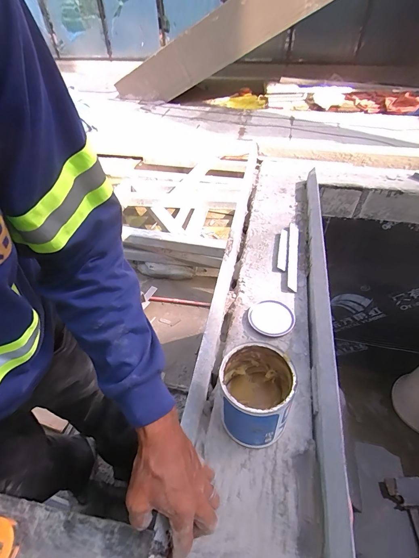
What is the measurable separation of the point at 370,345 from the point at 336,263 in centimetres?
65.6

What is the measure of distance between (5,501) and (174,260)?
190.8 cm

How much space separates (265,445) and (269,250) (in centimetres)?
46.4

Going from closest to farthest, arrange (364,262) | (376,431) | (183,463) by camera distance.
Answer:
(183,463) < (364,262) < (376,431)

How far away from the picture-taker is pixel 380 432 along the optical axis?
149.2cm

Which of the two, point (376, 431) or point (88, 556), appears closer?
point (88, 556)

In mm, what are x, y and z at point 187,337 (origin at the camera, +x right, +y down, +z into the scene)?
(-146, 380, 1951)

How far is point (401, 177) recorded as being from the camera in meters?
1.080

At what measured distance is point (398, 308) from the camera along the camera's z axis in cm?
136.9

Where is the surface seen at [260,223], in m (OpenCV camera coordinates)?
(0.145, -0.159, 0.856)

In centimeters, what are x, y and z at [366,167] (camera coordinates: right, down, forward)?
(59.8, -42.6, 113.8)

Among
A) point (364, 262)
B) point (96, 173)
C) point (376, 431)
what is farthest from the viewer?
point (376, 431)

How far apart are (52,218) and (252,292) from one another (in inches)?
18.49

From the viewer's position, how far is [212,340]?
536 millimetres

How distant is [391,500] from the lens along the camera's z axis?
1.298 metres

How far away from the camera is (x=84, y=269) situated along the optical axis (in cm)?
33.2

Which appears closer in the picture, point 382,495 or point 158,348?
point 158,348

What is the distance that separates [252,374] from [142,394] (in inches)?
8.02

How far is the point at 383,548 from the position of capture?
1.184m

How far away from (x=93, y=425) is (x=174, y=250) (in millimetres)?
1517

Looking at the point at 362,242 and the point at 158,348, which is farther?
the point at 362,242

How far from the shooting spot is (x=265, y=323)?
59.6cm

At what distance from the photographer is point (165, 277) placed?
229.2cm
